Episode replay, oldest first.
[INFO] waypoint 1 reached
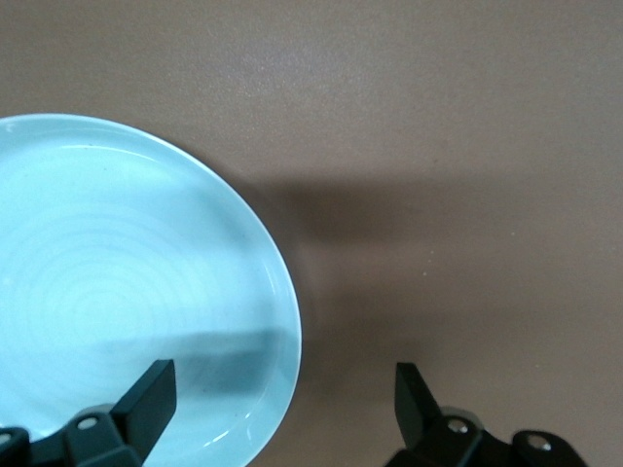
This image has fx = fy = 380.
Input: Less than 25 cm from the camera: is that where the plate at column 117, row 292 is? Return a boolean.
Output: true
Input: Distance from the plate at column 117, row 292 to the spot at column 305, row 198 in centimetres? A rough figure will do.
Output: Close to 10 cm.
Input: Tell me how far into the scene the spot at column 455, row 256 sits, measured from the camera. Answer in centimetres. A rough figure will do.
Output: 17 cm or so.
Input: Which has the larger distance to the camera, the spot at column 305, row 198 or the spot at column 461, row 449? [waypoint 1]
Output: It would be the spot at column 305, row 198.
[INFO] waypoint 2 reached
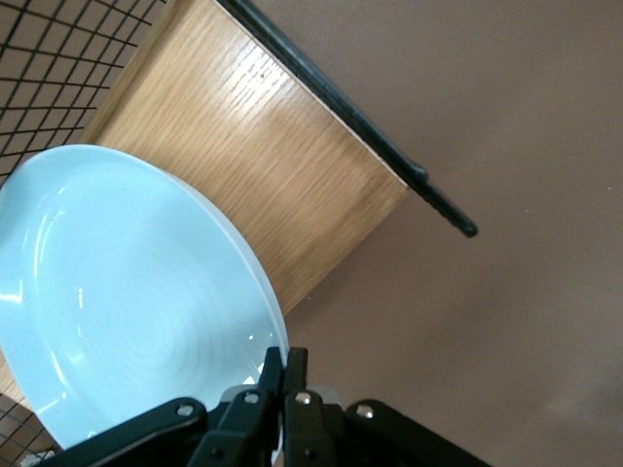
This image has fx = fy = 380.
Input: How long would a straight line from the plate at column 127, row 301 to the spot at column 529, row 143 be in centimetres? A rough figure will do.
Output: Close to 36 cm.
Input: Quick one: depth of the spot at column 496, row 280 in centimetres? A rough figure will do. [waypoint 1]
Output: The depth is 17 cm.
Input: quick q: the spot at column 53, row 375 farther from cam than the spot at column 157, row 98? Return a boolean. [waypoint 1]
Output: true
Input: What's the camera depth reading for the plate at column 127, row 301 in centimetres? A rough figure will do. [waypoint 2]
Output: I'd say 19 cm.
